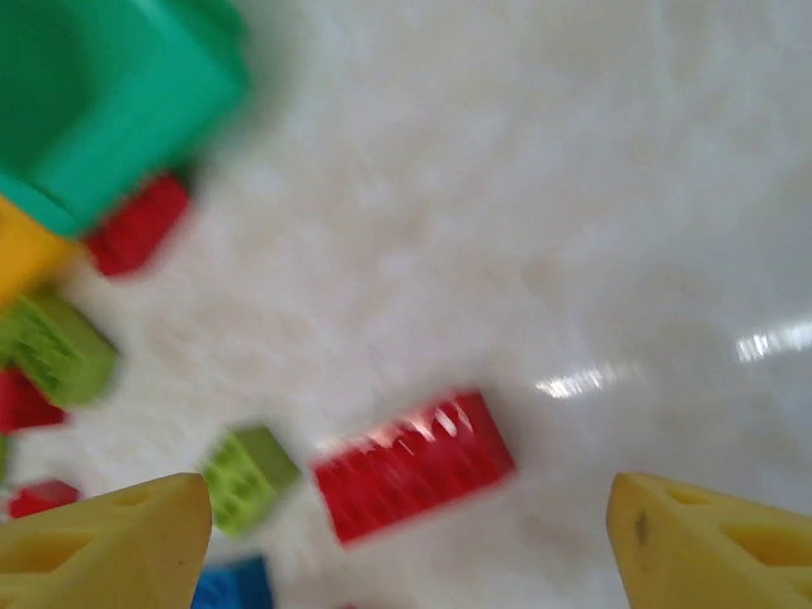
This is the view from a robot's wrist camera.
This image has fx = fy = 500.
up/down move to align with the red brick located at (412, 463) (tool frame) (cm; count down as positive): 4
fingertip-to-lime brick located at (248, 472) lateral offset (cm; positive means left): 6
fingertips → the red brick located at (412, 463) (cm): 7
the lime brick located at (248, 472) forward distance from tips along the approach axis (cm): 8
